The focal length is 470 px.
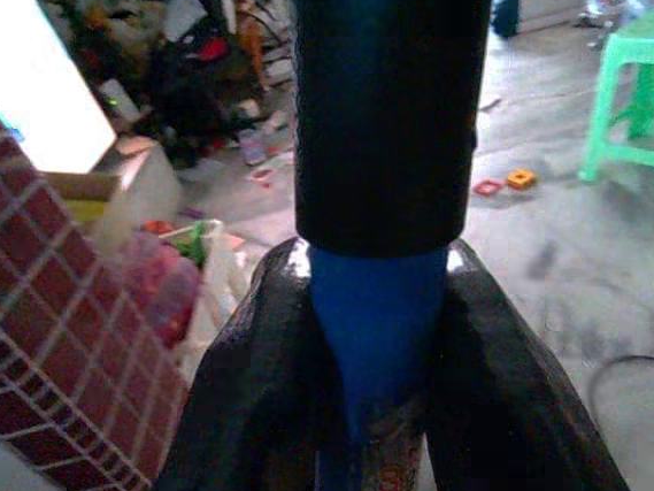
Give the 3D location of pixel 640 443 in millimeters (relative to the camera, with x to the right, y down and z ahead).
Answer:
(551, 347, 837)

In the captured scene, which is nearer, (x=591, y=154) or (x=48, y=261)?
(x=48, y=261)

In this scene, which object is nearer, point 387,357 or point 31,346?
point 387,357

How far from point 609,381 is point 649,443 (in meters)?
0.124

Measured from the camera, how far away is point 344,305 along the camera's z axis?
0.063 metres

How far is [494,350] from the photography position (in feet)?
0.200

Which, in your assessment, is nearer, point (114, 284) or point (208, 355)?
point (208, 355)

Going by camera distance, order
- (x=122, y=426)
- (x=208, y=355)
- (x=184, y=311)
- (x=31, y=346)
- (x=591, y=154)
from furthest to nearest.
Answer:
(x=591, y=154)
(x=184, y=311)
(x=122, y=426)
(x=31, y=346)
(x=208, y=355)

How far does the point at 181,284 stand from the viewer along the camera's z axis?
0.814 meters

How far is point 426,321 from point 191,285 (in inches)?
31.94

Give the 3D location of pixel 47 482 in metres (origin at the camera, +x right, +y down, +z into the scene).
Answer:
(-0.255, 0.216, 0.432)

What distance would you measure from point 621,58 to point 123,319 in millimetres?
1309

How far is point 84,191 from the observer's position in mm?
949

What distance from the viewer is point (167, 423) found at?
1.764ft

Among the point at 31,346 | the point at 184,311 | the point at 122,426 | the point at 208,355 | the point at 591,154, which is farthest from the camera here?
the point at 591,154

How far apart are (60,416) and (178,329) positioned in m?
0.401

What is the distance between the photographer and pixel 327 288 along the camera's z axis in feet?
0.207

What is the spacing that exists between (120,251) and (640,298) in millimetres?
1084

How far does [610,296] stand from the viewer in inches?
42.26

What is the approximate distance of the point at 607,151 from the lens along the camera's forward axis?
1.304 m

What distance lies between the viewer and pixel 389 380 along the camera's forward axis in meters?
0.068

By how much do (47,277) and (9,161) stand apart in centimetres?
10.6

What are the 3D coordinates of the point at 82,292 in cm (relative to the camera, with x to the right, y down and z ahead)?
(-23.7, 4.5, 45.2)
